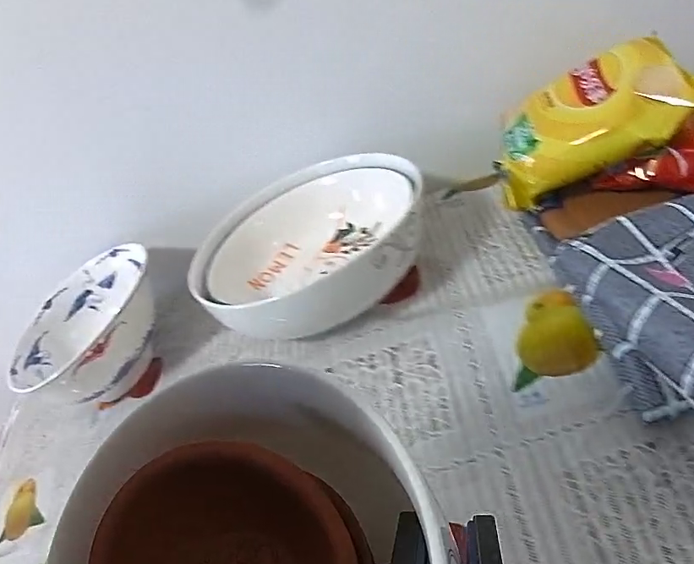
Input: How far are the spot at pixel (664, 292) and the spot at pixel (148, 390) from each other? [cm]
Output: about 40.7 cm
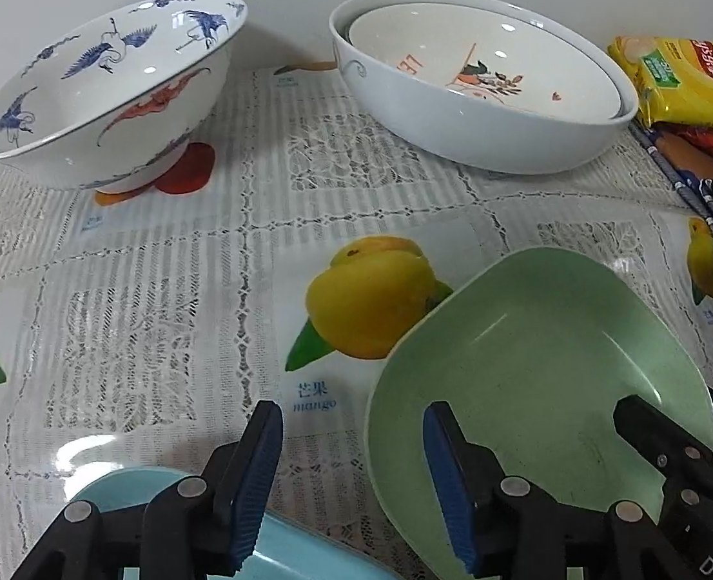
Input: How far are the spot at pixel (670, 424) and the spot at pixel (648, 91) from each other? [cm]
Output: about 27.8 cm
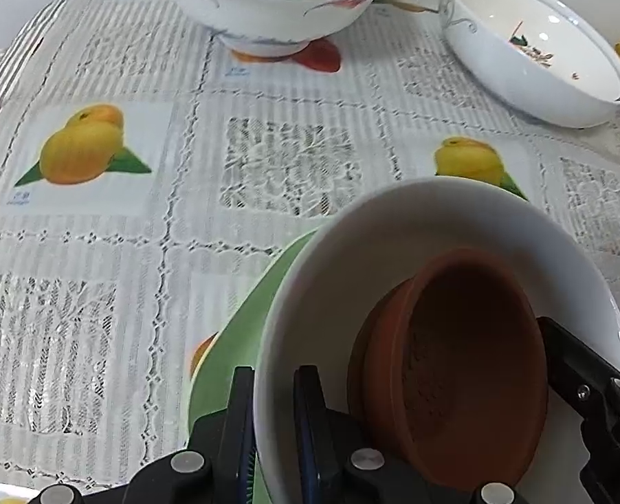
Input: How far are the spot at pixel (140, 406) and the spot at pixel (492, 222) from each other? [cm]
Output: about 16.1 cm
